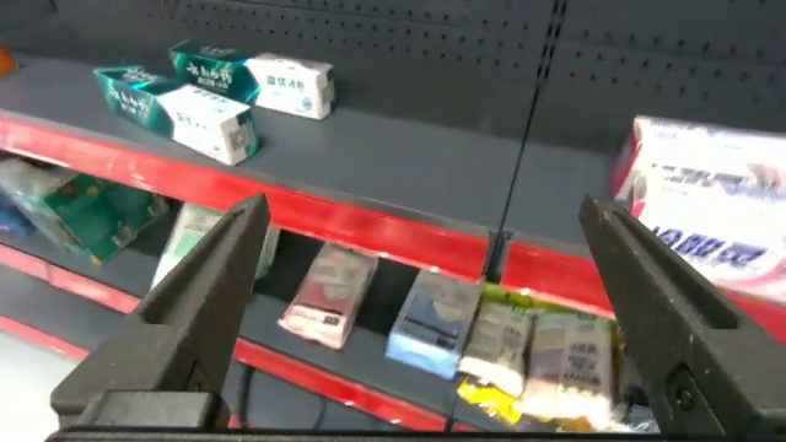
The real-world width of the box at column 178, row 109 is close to 2 inches.
